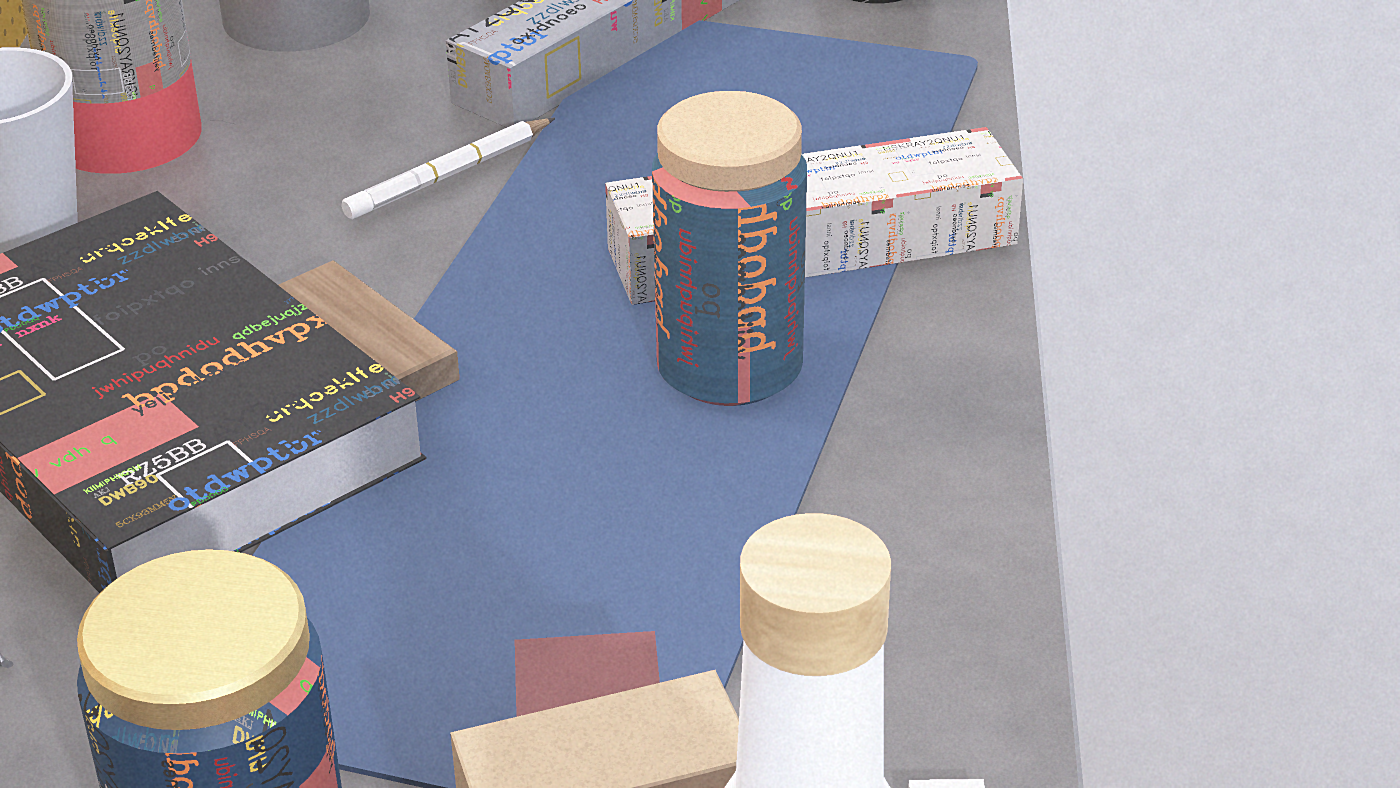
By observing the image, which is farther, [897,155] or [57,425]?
[897,155]

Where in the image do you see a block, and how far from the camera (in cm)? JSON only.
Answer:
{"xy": [377, 327], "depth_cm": 101.0}

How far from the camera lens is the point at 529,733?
71.0 cm

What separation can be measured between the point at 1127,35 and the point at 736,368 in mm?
2303

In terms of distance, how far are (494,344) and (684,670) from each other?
0.23 meters

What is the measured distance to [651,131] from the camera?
117.7 centimetres

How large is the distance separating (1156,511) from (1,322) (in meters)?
1.57

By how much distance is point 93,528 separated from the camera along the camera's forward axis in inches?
34.69

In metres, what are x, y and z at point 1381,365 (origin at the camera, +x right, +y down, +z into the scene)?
(0.749, -0.031, 2.546)

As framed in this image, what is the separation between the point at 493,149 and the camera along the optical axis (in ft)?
3.78

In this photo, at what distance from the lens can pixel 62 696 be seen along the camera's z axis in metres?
0.86

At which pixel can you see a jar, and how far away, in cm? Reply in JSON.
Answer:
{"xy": [205, 678], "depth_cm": 70.6}

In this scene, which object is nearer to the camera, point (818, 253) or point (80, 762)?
point (80, 762)

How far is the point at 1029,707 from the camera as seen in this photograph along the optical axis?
0.85 meters

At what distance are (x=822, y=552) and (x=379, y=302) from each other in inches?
23.27

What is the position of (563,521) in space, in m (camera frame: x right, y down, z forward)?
(-0.055, 0.051, 0.933)

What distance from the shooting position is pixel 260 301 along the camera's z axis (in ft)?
3.29

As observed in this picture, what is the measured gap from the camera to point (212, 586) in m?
0.74

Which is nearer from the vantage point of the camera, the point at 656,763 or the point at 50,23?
the point at 656,763
